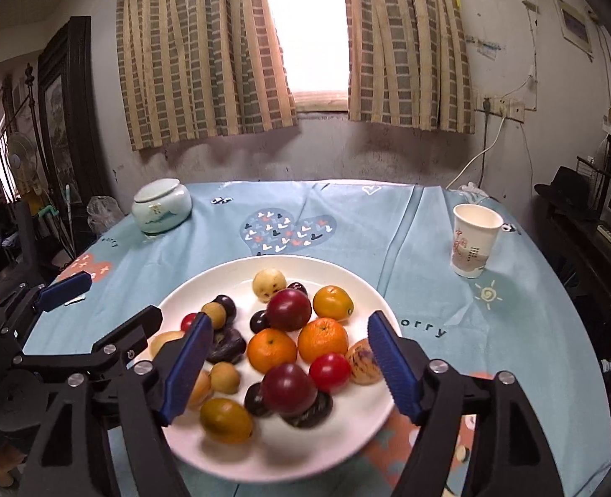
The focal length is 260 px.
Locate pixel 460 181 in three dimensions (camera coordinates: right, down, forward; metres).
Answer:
(0.639, -0.273, 0.892)

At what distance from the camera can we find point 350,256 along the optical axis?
359 millimetres

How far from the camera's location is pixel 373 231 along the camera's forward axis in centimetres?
40.5

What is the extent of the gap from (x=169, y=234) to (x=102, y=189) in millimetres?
1291

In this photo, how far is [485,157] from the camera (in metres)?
0.808

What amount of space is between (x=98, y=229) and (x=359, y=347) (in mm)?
1329

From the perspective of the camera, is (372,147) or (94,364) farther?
(372,147)

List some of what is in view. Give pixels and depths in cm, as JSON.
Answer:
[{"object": "dark red plum", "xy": [289, 310], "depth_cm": 22.6}, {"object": "oranges", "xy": [322, 339], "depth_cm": 20.8}]

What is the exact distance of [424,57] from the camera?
0.566 metres

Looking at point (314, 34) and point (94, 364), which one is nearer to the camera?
point (94, 364)

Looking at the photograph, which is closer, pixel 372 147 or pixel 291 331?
pixel 291 331

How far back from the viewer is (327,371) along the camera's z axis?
0.579 ft

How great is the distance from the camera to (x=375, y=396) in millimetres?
182

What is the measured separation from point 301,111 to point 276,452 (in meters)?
1.036

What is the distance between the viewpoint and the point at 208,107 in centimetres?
84.9

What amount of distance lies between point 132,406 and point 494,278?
1.266 feet

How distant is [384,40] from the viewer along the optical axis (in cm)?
59.5

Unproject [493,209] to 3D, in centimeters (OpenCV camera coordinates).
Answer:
(39.2, -7.9, 42.5)
